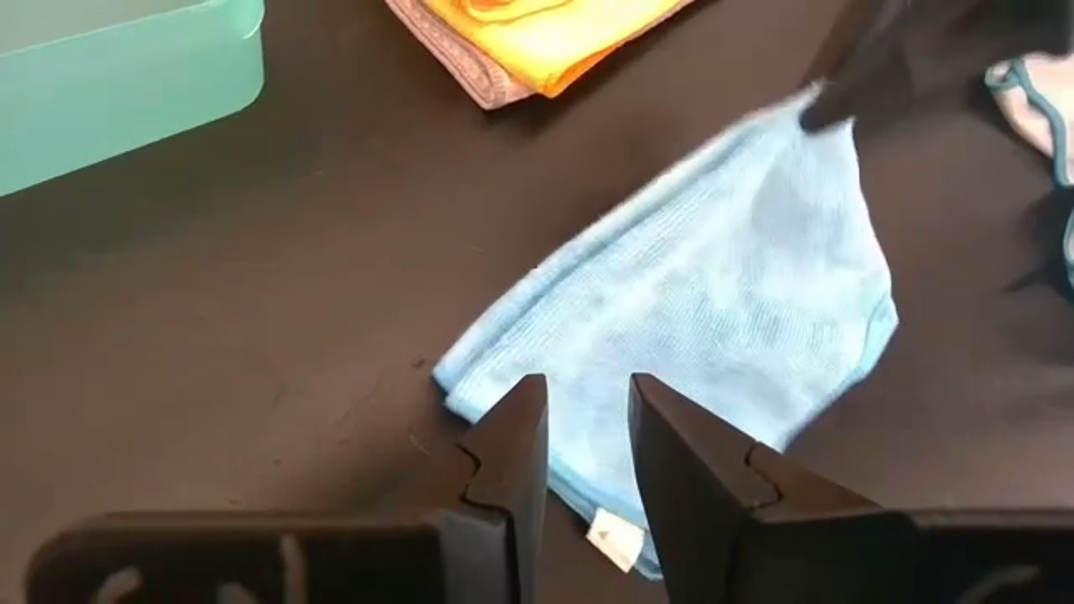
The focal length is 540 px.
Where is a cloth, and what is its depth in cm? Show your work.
Position in the image: (717, 291)
Edges: (611, 213), (781, 448)
Size in the image = sqrt((781 - 611)^2 + (448 - 213)^2) = 290 px
Actual size: about 13.8 cm
Distance = focal length * actual size / size in the image = 540 * 13.8 / 290 = 25.7 cm
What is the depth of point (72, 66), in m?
0.17
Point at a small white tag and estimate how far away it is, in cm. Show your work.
Position in the image: (616, 537)
Edges: (590, 528), (639, 553)
Size in the image = sqrt((639 - 590)^2 + (553 - 528)^2) = 55 px
Actual size: about 2.2 cm
Distance = focal length * actual size / size in the image = 540 * 2.2 / 55 = 21.6 cm
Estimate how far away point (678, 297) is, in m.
0.25
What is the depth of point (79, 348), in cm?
19.7
